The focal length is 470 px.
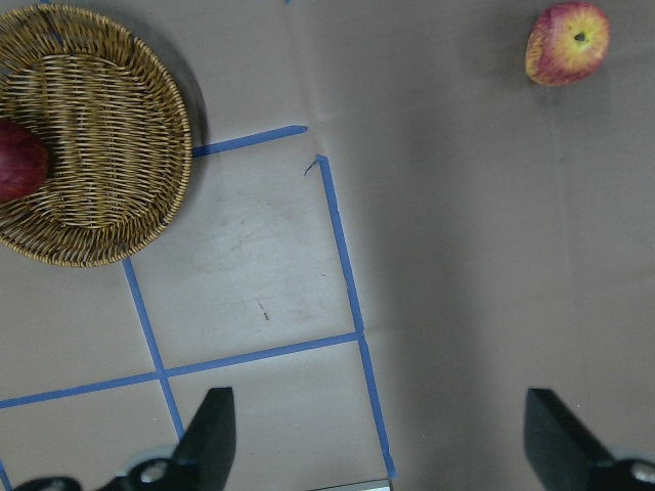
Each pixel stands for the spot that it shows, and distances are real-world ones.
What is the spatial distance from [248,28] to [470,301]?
366mm

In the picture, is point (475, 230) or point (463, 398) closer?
point (475, 230)

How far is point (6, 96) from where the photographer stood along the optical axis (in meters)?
0.478

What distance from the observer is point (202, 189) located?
50.1 centimetres

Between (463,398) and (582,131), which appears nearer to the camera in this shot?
(582,131)

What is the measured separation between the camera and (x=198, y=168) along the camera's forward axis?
1.631ft

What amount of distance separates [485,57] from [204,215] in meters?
0.329

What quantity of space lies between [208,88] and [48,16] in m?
0.153

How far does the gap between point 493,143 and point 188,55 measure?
1.053ft

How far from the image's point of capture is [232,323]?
53.0cm

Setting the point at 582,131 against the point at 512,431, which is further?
the point at 512,431

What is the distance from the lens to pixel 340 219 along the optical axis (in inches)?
19.89

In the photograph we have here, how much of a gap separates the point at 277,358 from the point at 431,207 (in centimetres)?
23.9

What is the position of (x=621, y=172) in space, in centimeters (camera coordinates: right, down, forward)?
(30.2, -7.8, 49.2)

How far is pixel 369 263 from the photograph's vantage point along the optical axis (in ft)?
1.687

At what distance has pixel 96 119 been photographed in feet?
1.587

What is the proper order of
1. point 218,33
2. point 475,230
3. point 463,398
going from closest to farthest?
point 218,33 → point 475,230 → point 463,398

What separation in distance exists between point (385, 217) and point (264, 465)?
329mm

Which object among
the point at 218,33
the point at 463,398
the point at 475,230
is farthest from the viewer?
the point at 463,398

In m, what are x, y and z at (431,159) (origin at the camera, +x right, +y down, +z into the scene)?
(0.104, -0.091, 0.491)

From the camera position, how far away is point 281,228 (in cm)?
50.8

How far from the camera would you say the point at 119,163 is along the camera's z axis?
0.492 meters

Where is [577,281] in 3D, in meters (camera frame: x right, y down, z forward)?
(0.268, 0.038, 0.515)
